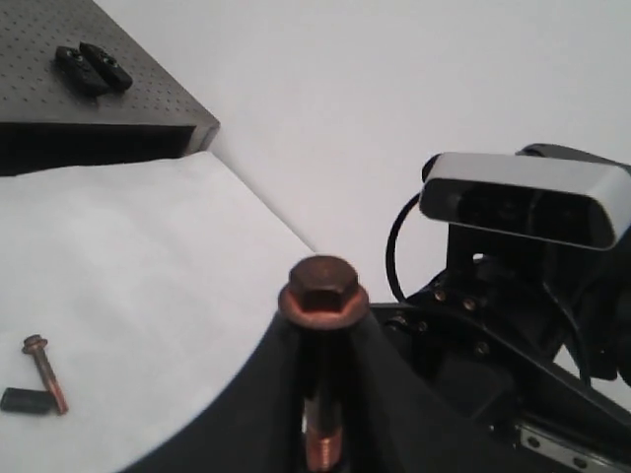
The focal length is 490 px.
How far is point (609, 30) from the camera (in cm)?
59.9
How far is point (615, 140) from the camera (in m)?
0.615
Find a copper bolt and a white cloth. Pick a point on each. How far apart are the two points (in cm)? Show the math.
Copper bolt: pixel (34, 344), depth: about 43.0 cm
White cloth: pixel (148, 268), depth: about 59.7 cm
Difference across the image: about 6.3 cm
Depth difference = 59.7 - 43.0 = 16.7 cm
Distance = sqrt(difference across the image^2 + depth difference^2) = sqrt(6.3^2 + 16.7^2) = 17.8 cm
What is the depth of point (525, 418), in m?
0.175
